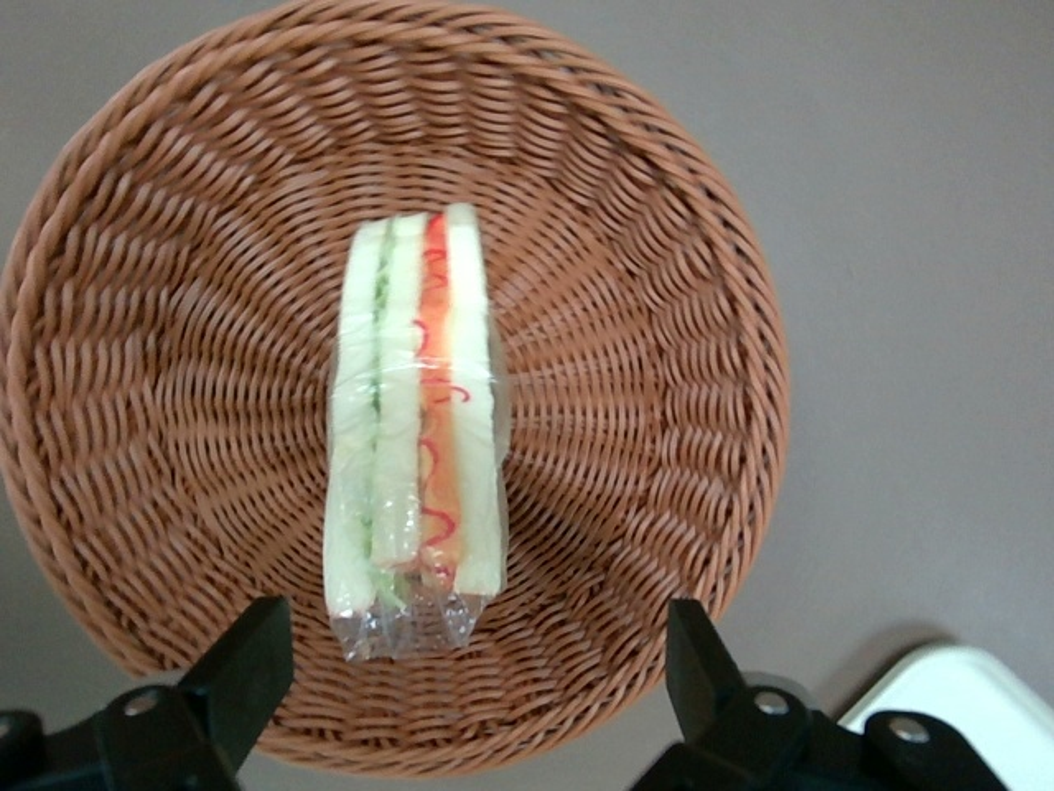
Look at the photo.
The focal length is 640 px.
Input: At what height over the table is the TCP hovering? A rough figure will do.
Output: 14cm
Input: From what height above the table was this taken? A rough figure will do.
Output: 29cm
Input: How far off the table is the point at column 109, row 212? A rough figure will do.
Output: 5cm
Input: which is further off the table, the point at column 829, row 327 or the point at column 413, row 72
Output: the point at column 413, row 72
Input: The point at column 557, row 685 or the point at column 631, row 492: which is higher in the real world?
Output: the point at column 557, row 685
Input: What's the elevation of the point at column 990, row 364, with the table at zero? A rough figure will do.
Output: 0cm
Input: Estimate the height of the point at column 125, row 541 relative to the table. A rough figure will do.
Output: 3cm
